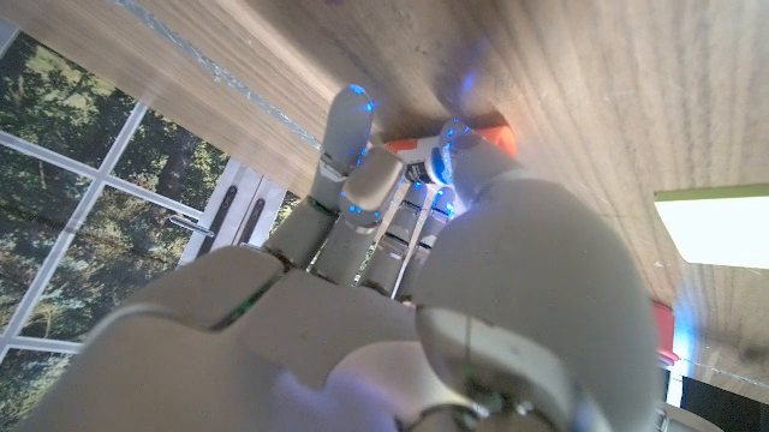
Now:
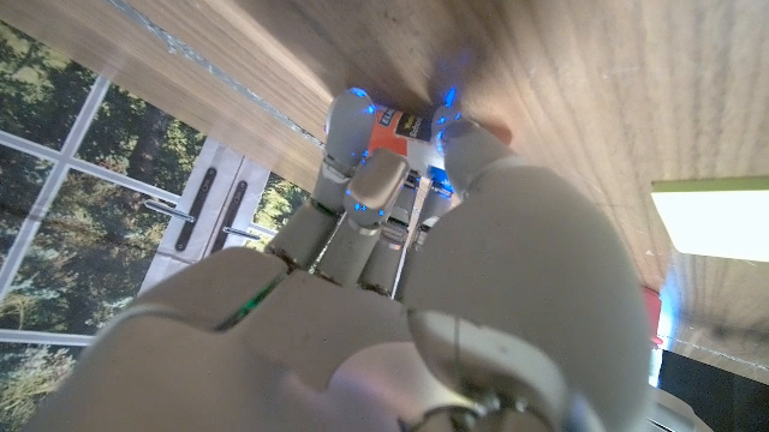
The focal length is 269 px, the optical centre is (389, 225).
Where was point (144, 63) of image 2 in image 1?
[185, 89]
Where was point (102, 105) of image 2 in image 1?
[139, 127]
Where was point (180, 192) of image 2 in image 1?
[203, 208]
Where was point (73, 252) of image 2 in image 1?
[101, 264]
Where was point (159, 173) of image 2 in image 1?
[184, 190]
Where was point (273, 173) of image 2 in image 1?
[289, 192]
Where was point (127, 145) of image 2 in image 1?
[158, 164]
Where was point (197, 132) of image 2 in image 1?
[222, 153]
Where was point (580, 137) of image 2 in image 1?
[586, 151]
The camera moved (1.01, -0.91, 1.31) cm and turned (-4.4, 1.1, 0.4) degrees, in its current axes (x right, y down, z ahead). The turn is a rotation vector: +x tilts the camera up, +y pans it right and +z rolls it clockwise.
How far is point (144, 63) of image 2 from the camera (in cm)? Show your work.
Match in image 1: (185, 89)
Lens distortion: small, but non-square pixels can throw off triangulation
Depth: about 24.4 cm
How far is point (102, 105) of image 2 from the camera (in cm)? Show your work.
Match in image 1: (139, 127)
Lens distortion: small, but non-square pixels can throw off triangulation
Depth: about 34.7 cm
